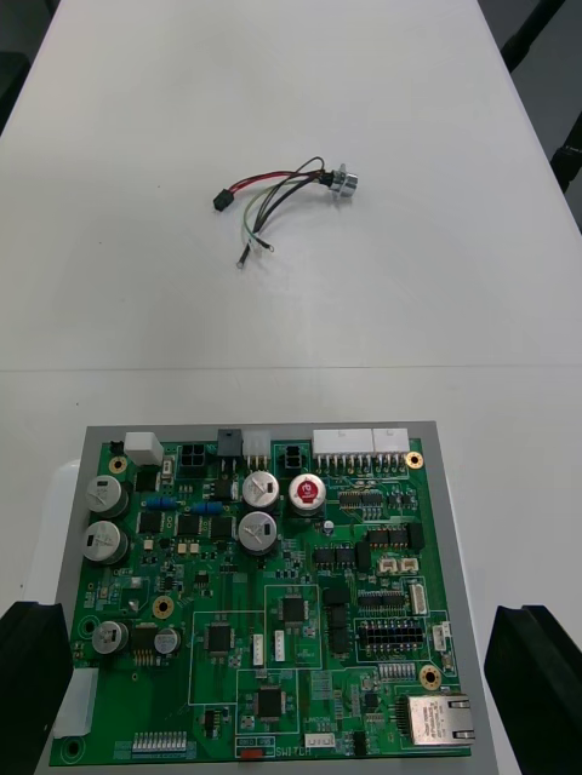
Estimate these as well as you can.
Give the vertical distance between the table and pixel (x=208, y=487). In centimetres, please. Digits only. 13.8
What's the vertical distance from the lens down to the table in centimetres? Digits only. 38.0
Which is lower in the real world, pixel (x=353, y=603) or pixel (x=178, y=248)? pixel (x=178, y=248)
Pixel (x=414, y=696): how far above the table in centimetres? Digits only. 13.5
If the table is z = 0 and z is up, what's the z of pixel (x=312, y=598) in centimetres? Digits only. 13.6
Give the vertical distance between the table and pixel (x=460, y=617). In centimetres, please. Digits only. 13.7
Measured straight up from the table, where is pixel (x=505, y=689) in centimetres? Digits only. 26.8
